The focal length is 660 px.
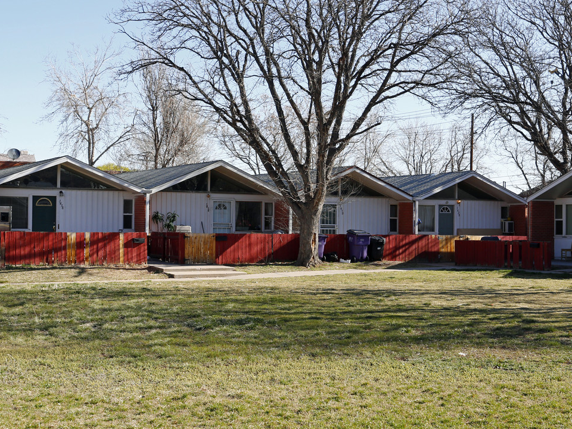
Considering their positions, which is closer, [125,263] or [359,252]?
[125,263]

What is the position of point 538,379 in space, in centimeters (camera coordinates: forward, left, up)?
(706, -271, -177)

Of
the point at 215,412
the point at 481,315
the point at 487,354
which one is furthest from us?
the point at 481,315

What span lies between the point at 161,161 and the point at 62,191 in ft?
91.6

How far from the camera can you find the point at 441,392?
6.58 m

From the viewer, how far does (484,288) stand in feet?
52.4

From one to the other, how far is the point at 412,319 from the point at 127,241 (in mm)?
12348

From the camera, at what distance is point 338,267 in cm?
2390

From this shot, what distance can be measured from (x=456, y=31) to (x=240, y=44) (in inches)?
289

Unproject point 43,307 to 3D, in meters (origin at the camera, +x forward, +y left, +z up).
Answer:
(12.57, 4.63, -1.77)

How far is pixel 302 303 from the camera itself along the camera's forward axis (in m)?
13.0

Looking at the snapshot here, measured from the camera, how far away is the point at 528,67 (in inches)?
1218

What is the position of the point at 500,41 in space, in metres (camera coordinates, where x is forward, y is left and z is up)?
(31.46, -10.27, 8.28)

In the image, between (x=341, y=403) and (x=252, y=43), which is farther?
(x=252, y=43)

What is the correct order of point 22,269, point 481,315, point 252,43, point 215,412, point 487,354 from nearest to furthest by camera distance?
point 215,412, point 487,354, point 481,315, point 22,269, point 252,43

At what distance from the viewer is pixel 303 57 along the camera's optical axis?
22.5 metres

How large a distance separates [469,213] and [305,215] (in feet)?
38.0

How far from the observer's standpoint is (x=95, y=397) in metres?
6.43

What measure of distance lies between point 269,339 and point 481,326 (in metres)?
3.41

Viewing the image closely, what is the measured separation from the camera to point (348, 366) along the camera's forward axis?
781 cm

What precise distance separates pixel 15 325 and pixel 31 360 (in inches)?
109

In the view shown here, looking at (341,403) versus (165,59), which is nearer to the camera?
(341,403)

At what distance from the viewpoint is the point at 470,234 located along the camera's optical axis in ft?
104
